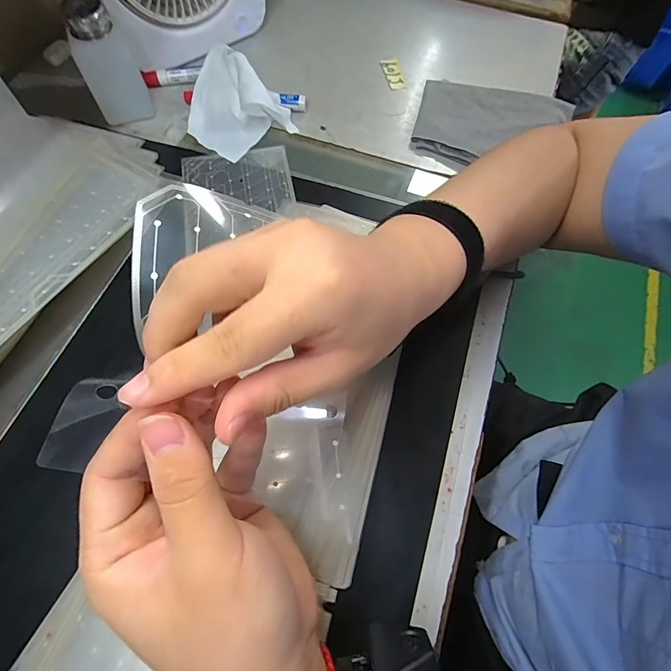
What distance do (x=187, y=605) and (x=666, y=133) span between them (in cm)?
35.9

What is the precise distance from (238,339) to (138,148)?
1.198ft

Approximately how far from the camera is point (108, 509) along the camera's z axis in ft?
0.478

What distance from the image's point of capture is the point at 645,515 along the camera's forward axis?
11.23 inches

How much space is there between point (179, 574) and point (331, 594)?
15.4 cm

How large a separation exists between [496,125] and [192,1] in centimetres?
38.3

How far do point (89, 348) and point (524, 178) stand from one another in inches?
15.43

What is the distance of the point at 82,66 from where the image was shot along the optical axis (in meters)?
0.386

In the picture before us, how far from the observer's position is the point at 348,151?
43.2 centimetres

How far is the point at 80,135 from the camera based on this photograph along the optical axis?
358 millimetres

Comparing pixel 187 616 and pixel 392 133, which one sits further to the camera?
pixel 392 133

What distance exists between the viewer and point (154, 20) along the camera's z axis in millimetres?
434

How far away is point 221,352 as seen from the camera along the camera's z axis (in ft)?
0.454

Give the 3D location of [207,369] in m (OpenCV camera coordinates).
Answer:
(-0.046, 0.012, 0.139)

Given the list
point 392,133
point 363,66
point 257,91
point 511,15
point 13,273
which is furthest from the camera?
point 511,15

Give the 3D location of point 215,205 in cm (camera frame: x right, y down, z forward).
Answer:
(-6.8, -7.4, 21.8)

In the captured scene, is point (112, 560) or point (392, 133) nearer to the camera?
point (112, 560)

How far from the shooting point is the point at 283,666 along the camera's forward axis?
0.140m

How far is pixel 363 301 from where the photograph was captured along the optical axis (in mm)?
145

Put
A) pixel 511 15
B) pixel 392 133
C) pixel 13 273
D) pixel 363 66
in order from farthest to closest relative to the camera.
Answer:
pixel 511 15 → pixel 363 66 → pixel 392 133 → pixel 13 273

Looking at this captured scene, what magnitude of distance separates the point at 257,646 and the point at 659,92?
2.945m

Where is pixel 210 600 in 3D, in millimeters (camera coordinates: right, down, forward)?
(-42, 90, 131)

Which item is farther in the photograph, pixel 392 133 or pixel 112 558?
pixel 392 133
